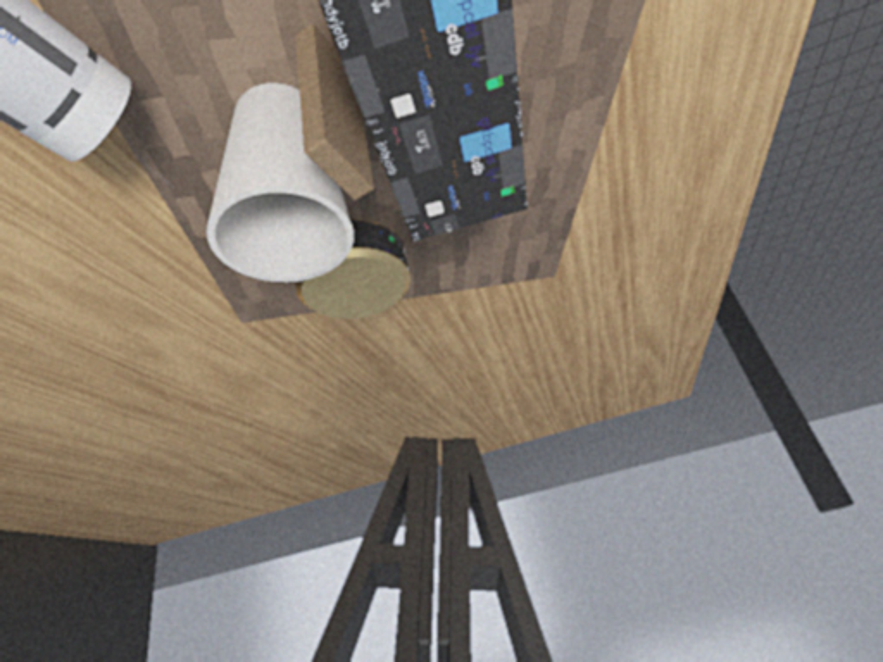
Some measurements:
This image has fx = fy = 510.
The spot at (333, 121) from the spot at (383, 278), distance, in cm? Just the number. 16
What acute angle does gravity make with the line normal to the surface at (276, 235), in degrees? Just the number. 83
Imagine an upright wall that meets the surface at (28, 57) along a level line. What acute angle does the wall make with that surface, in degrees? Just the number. 41
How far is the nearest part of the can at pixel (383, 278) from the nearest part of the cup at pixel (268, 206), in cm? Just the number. 6
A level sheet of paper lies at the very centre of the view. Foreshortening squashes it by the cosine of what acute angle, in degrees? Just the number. 60
